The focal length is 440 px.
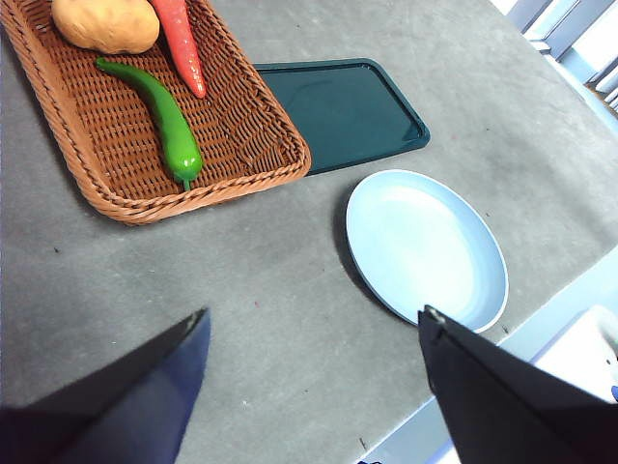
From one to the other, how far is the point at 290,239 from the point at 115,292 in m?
0.161

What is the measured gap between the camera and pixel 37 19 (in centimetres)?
40.4

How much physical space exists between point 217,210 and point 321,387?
0.181m

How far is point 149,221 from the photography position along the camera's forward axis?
1.140 ft

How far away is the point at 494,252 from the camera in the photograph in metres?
0.510

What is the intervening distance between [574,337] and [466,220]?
0.588ft

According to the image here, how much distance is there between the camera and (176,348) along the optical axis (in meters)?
0.102

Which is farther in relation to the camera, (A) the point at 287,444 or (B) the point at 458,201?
(B) the point at 458,201

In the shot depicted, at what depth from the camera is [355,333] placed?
1.307ft

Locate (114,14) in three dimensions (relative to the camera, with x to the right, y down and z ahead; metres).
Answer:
(-0.182, -0.196, 0.396)

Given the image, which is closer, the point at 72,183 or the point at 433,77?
the point at 72,183

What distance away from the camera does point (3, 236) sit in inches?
12.58

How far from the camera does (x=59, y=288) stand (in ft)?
1.039

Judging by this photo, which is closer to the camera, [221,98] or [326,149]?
[221,98]

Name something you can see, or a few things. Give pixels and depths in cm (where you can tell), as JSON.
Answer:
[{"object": "rough gray desk", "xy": [240, 310], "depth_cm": 36.5}, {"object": "woven brown basket", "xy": [240, 169]}]

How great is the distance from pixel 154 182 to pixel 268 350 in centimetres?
17.5

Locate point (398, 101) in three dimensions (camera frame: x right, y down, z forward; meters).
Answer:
(0.115, -0.183, 0.616)

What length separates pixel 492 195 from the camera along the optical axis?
0.599 m
